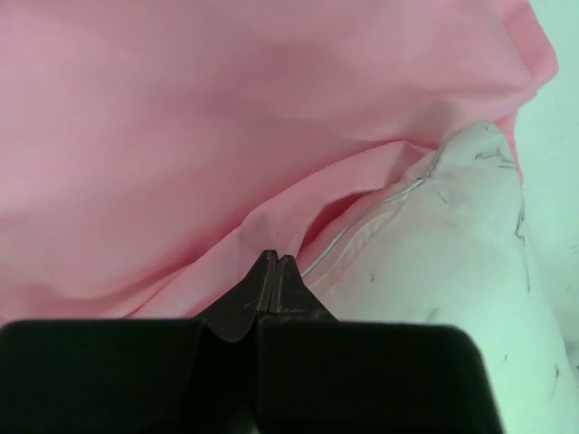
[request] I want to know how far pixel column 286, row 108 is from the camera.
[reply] 8.1 inches.
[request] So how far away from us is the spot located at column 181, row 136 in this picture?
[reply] 7.8 inches.
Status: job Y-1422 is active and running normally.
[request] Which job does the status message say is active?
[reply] The active job is Y-1422.
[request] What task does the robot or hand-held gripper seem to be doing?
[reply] Handling or folding fabric
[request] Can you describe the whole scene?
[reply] A pink fabric with soft folds fills much of the view, and a whitish material with dark marks lies next to it on the right. A black gripper reaches in from the bottom, its tips close together near the fold where the two meet. The surface behind them is pale and slightly greenish.
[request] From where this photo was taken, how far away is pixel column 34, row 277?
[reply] 8.0 inches.
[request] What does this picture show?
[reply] A black gripper is positioned over a soft pink fabric and a pale, marked material lying on a light surface.
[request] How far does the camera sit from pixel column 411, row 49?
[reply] 8.5 inches.
